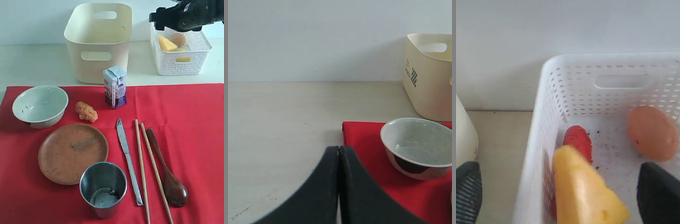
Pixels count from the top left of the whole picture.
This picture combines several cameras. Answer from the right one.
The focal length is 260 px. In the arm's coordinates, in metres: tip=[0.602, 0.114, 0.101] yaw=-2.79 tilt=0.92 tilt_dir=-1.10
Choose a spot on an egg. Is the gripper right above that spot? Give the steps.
Egg: pixel (652, 133)
Spot straight below the gripper: (574, 210)
Offset right in the image ≈ 0.071 m
Offset up in the image ≈ 0.072 m
Image right, in the arm's axes = (cos(yaw), sin(yaw)) = (cos(-2.79), sin(-2.79)) = (-0.939, -0.344)
Image up, in the arm's axes = (-sin(yaw), cos(yaw)) = (0.344, -0.939)
Move = offset right · image right + offset up · image up = 0.071 · (-0.939, -0.344) + 0.072 · (0.344, -0.939) = (-0.042, -0.092) m
Target = tip + move = (0.602, 0.114) + (-0.042, -0.092) = (0.560, 0.022) m
Length of the move = √((-0.042)² + (-0.092)²) = 0.101 m
Lined up (within 0.02 m)? 0.101 ≥ 0.02, so no
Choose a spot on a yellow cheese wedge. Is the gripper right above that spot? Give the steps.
Yellow cheese wedge: pixel (586, 197)
Spot straight below the gripper: (574, 210)
Offset right in the image ≈ 0.009 m
Offset up in the image ≈ 0.007 m
Image right, in the arm's axes = (cos(yaw), sin(yaw)) = (cos(-2.79), sin(-2.79)) = (-0.939, -0.344)
Image up, in the arm's axes = (-sin(yaw), cos(yaw)) = (0.344, -0.939)
Move = offset right · image right + offset up · image up = 0.009 · (-0.939, -0.344) + 0.007 · (0.344, -0.939) = (-0.006, -0.010) m
Target = tip + move = (0.602, 0.114) + (-0.006, -0.010) = (0.596, 0.104) m
Length of the move = √((-0.006)² + (-0.010)²) = 0.012 m
Lined up (within 0.02 m)? 0.012 < 0.02, so yes
